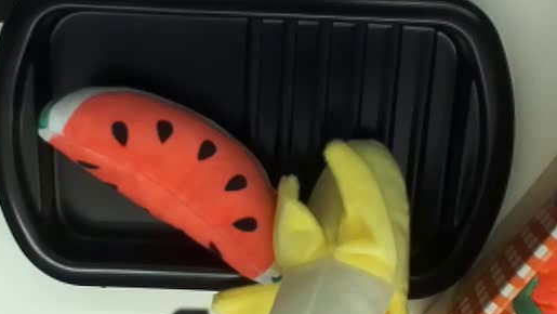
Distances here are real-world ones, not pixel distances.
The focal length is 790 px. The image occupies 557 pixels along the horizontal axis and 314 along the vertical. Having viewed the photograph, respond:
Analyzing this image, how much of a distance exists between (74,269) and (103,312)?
0.150ft

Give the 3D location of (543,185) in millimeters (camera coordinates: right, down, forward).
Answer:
(133, 15, 401)

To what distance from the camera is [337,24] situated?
1.321 feet

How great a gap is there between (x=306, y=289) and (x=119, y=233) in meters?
0.131

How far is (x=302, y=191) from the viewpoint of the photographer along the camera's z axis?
1.391ft

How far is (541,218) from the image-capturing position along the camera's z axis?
1.169 feet

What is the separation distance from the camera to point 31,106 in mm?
396

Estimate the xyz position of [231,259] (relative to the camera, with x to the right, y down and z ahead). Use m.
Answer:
(-0.023, 0.050, 0.384)

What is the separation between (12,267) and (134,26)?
0.151 meters

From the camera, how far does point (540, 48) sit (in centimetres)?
40.9

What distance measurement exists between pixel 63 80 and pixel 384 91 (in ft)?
0.540

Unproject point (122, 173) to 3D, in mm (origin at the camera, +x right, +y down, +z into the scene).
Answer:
(-74, 8, 375)

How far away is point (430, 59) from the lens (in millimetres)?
408

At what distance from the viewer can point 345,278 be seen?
1.136ft

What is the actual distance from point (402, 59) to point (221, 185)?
0.113 m

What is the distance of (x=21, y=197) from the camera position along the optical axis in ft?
1.310

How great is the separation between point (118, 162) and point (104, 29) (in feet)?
0.251

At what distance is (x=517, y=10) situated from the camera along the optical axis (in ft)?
1.330
